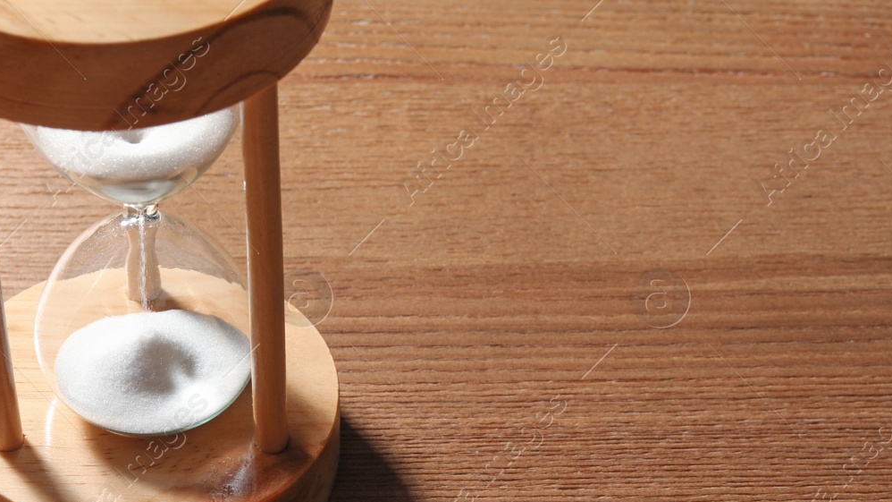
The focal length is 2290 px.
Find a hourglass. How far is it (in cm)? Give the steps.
Pixel: (142, 285)
Endpoints: (136, 131), (150, 434)
Span in pixels = sqrt((150 - 136)^2 + (434 - 131)^2) = 303 px
Physical span: about 7.0 cm
Depth = focal length * physical span / span in pixels = 2290 * 7.0 / 303 = 52.9 cm
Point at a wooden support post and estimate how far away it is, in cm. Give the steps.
Pixel: (266, 267)
Endpoints: (260, 92), (272, 453)
Span in pixels = sqrt((272 - 260)^2 + (453 - 92)^2) = 361 px
Physical span: about 7.7 cm
Depth = focal length * physical span / span in pixels = 2290 * 7.7 / 361 = 48.8 cm
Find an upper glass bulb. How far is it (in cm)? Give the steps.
Pixel: (136, 155)
Endpoints: (50, 164), (228, 143)
Span in pixels = sqrt((228 - 50)^2 + (164 - 143)^2) = 179 px
Physical span: about 3.6 cm
Depth = focal length * physical span / span in pixels = 2290 * 3.6 / 179 = 46.1 cm
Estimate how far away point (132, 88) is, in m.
0.430
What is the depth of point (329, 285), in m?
0.589
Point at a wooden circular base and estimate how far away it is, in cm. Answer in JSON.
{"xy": [143, 481], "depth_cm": 51.3}
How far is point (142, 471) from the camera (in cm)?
51.6
